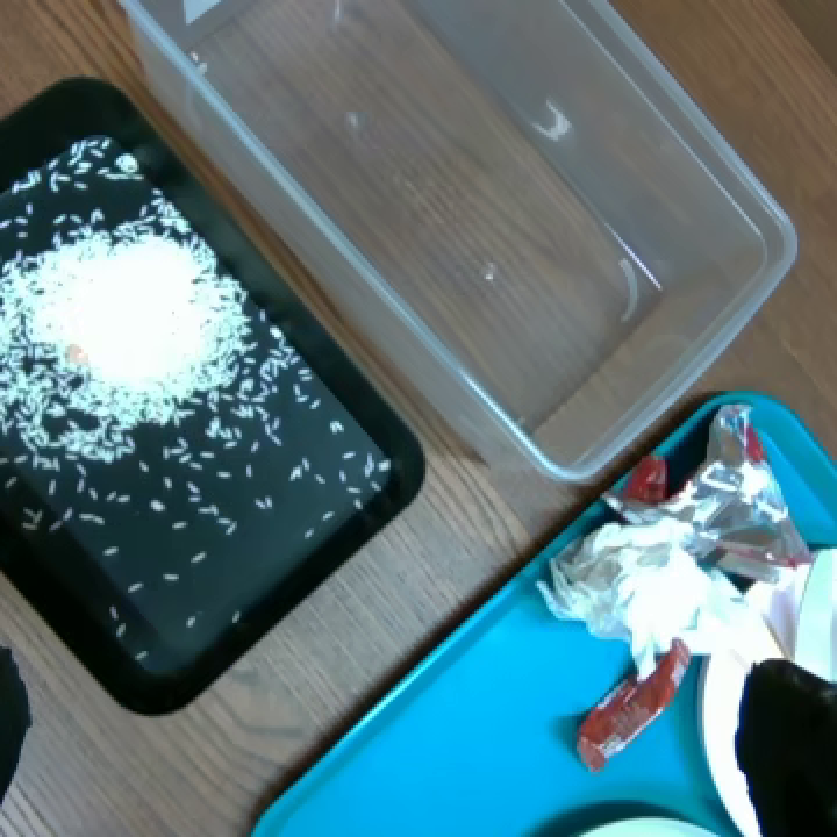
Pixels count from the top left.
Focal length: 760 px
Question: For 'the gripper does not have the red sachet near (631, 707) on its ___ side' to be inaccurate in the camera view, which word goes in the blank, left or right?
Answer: right

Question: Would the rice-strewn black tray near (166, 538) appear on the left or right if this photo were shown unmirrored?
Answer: left

